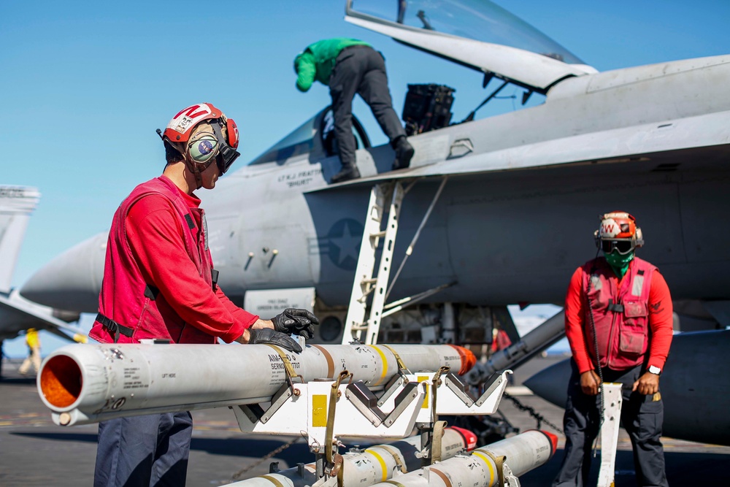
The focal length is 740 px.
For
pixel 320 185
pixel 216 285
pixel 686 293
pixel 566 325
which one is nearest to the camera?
pixel 216 285

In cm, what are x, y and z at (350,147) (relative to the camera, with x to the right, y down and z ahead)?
(-16, -106, 813)

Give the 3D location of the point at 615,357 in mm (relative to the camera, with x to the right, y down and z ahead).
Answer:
(1737, 791, 5129)

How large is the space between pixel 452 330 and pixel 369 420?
4.86 meters

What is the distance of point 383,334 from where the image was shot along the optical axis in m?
8.79

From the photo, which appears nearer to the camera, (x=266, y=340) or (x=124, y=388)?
(x=124, y=388)

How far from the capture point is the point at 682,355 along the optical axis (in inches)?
248

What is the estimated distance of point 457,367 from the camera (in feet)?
19.2

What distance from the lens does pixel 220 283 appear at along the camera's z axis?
904cm

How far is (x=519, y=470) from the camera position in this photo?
18.1 ft

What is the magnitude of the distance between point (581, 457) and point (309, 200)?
447 centimetres

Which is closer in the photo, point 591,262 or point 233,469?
point 591,262

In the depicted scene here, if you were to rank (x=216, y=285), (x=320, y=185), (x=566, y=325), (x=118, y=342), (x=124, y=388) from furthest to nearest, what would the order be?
(x=320, y=185) > (x=566, y=325) > (x=216, y=285) > (x=118, y=342) > (x=124, y=388)

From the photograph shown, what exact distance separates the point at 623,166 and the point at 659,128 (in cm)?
54

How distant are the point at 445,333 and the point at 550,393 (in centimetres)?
161

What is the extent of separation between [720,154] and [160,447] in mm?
4830

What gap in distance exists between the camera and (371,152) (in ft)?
27.1

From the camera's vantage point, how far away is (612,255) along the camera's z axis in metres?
5.15

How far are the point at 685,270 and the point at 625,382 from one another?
2.06 meters

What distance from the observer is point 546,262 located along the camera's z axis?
728 cm

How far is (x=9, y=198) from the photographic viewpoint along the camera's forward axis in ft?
71.8

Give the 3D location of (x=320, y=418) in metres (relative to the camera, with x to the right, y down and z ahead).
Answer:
(-0.21, 0.85, 3.59)
